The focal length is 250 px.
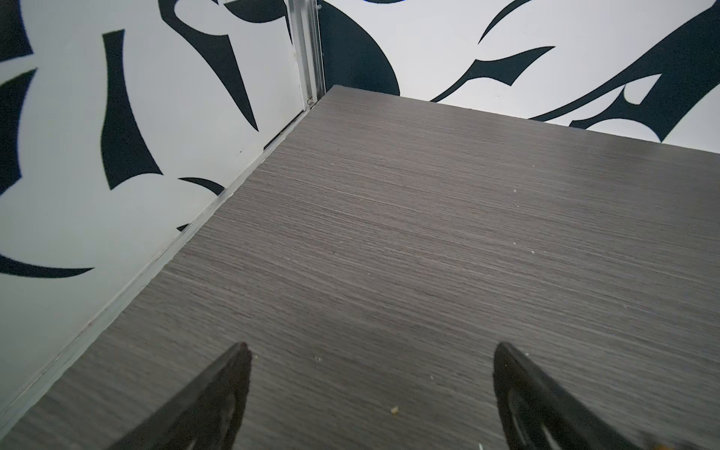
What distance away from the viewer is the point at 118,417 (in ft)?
0.457

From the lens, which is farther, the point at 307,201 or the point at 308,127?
the point at 308,127

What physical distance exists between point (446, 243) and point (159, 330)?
8.76 inches

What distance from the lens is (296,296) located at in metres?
0.187

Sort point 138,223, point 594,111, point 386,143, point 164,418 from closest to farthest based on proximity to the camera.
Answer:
point 164,418 < point 138,223 < point 386,143 < point 594,111

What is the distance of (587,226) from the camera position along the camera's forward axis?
0.780 feet

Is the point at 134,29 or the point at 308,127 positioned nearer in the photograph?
the point at 134,29

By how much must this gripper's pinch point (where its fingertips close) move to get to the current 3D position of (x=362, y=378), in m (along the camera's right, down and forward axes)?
(-0.003, 0.043, 0.059)

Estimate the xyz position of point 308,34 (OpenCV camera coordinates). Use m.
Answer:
(-0.095, -0.261, 0.389)

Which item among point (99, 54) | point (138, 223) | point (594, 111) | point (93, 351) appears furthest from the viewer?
point (594, 111)

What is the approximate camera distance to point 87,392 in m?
0.146

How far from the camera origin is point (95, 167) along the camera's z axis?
20.0cm

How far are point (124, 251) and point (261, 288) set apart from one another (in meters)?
0.152

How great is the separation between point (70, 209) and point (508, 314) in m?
0.335

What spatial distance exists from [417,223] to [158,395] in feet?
0.692

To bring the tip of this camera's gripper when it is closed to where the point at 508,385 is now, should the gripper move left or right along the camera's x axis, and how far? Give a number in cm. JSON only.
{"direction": "right", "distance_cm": 4.7}

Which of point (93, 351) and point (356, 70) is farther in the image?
point (356, 70)

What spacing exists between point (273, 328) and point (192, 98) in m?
0.240

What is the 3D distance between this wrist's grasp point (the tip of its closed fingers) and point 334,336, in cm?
8.2

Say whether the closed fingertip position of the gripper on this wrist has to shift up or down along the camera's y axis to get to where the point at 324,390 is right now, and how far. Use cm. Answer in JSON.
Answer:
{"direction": "down", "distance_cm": 4.6}

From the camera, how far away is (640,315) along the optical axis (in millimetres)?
183

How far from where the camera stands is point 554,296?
0.626 feet

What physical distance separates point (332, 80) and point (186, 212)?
31.3 centimetres

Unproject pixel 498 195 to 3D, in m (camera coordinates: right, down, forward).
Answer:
(0.136, -0.019, 0.264)

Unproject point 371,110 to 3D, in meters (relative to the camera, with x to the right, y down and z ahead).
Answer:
(0.004, -0.146, 0.374)

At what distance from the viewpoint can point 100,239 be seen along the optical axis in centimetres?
21.2

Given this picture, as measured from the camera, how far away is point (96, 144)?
197 millimetres
